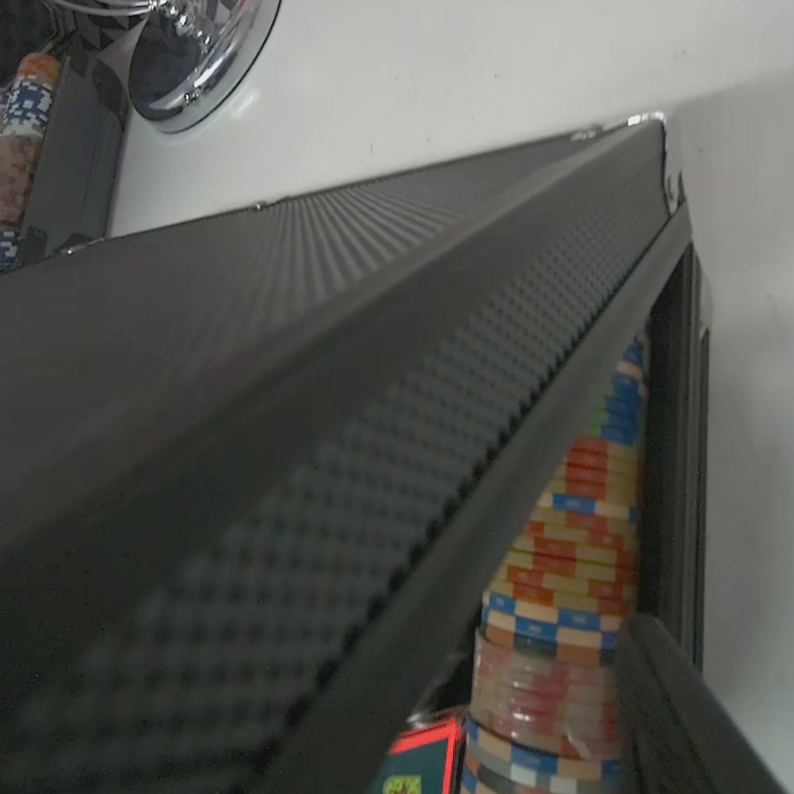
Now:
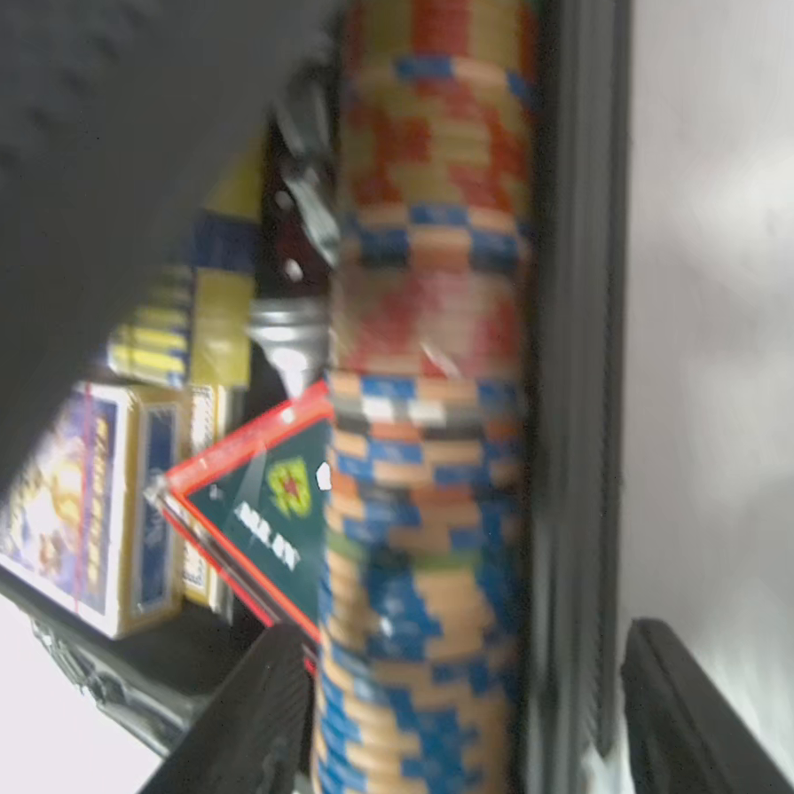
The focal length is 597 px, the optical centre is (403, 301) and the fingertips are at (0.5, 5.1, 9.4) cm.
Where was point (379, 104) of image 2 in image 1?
[539, 523]
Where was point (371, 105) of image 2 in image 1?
[533, 523]
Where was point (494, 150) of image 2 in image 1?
[619, 569]
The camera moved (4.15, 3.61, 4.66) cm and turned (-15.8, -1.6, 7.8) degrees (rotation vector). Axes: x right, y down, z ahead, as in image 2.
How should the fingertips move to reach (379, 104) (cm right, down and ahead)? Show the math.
Match in image 1: (539, 523)
Lens distortion: small, but non-square pixels can throw off triangulation
Depth ≈ 9.7 cm
Right of the camera ≈ -0.4 cm
Down from the camera ≈ -3.0 cm
From the fingertips = (right, down, depth) - fingertips = (-0.4, -3.0, 9.7) - (0.5, 5.1, 9.4) = (-0.9, -8.1, 0.3) cm
Between the fingers? no
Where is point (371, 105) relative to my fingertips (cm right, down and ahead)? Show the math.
Match in image 1: (533, 523)
Lens distortion: small, but non-square pixels can throw off triangulation
Depth ≈ 9.7 cm
Right of the camera ≈ -0.5 cm
Down from the camera ≈ -3.0 cm
From the fingertips = (right, down, depth) - fingertips = (-0.5, -3.0, 9.7) - (0.5, 5.1, 9.4) = (-1.0, -8.1, 0.3) cm
Between the fingers? no
